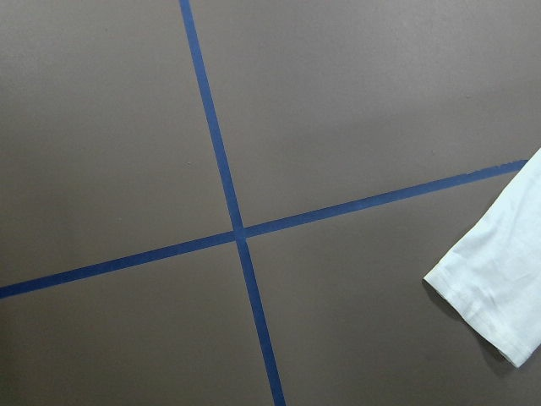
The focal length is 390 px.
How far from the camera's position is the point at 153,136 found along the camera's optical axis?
14.97 inches

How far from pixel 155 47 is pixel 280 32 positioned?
0.126 m

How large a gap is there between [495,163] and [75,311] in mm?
427

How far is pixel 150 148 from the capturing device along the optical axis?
0.379 metres

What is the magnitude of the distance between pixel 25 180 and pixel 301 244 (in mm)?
267

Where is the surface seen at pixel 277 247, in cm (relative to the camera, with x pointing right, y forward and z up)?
(0.6, 37.3, -4.0)

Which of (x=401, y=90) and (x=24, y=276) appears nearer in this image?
(x=24, y=276)

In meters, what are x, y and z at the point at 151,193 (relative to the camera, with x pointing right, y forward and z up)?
(-0.113, 0.374, 0.011)

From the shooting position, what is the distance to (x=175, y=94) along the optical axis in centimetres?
38.7

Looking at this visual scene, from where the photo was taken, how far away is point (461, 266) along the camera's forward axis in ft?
1.232

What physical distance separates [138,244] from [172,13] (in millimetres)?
234

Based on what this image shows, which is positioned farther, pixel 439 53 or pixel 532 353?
pixel 439 53

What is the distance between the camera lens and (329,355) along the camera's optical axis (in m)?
0.362

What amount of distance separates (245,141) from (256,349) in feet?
0.644

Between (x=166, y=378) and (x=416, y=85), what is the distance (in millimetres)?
371

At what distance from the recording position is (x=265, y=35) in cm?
39.9

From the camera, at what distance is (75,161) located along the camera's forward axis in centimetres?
37.4

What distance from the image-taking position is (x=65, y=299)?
358mm

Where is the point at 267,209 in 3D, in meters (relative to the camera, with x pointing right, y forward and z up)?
(-0.003, 0.377, -0.004)

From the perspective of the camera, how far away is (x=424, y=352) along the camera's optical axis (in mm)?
366
